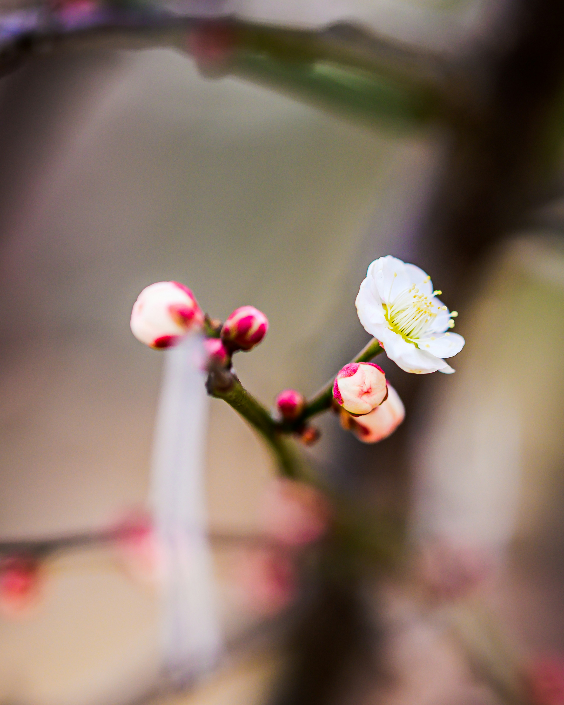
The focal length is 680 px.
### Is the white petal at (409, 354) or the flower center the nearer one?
white petal

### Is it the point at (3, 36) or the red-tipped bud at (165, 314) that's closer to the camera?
red-tipped bud at (165, 314)

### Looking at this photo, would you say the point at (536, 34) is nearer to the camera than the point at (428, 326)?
No.

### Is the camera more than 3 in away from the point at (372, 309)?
Yes.

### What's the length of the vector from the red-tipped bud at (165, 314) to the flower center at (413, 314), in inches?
1.9

